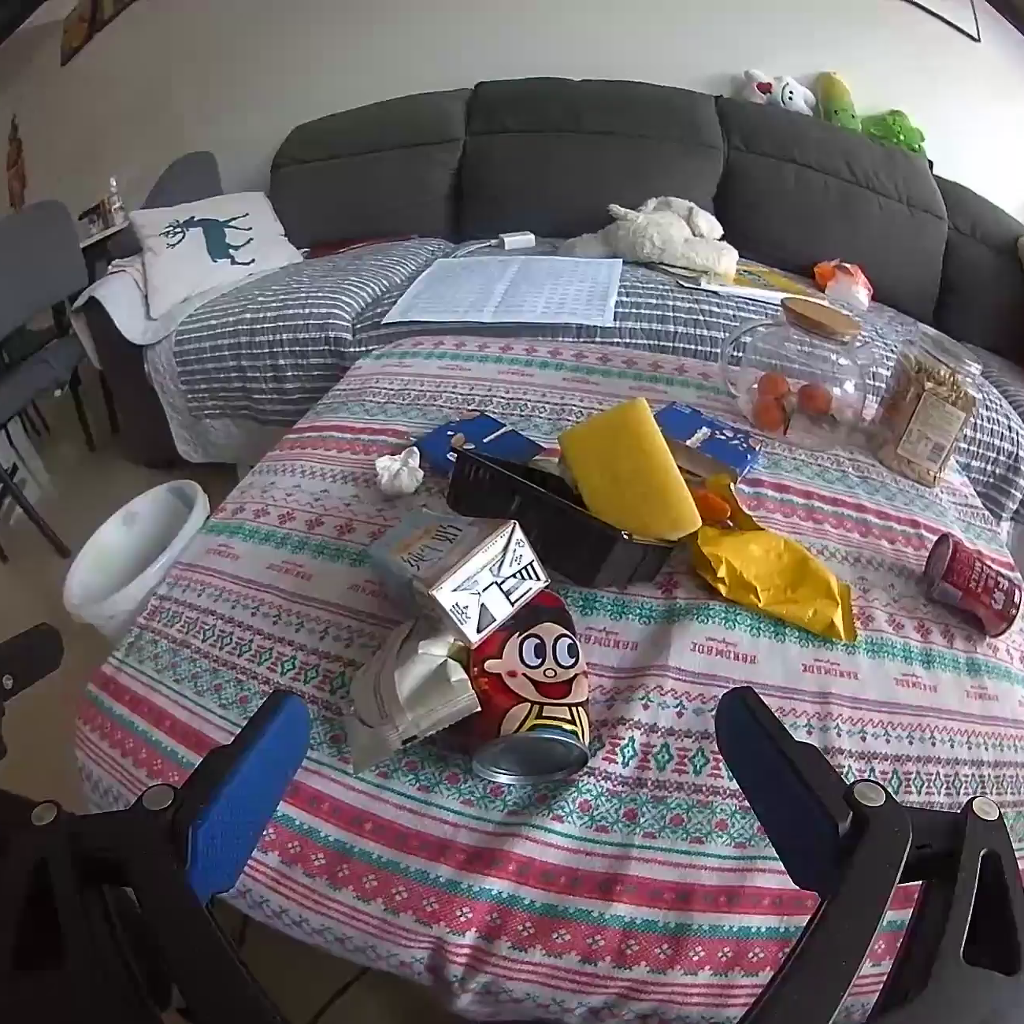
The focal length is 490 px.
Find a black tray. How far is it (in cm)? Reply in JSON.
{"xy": [575, 545], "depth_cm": 21.8}
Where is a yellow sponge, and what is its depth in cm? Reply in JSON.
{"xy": [619, 460], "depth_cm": 27.3}
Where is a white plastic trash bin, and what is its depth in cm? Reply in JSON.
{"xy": [133, 549], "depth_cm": 42.5}
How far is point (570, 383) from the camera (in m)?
0.483
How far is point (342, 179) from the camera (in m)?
0.862
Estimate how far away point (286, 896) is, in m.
0.163
